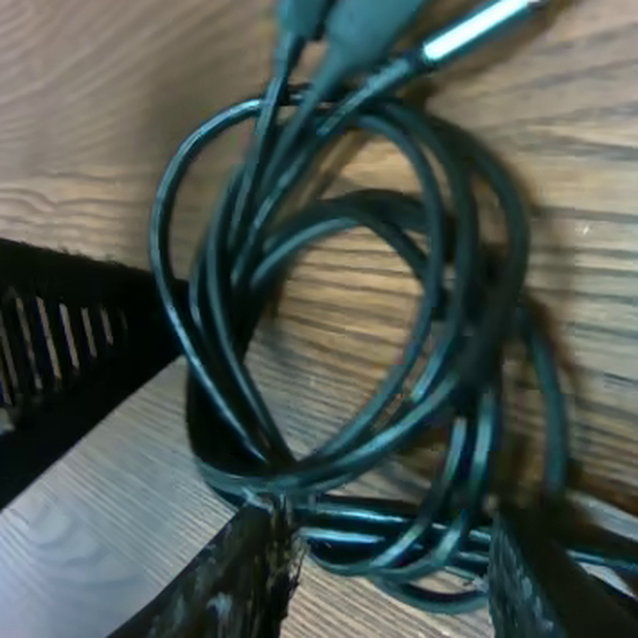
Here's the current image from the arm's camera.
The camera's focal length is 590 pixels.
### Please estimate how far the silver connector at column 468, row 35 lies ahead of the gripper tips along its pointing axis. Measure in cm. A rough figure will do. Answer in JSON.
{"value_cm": 6}

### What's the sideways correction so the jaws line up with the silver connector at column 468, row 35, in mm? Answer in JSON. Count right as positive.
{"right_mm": 14}

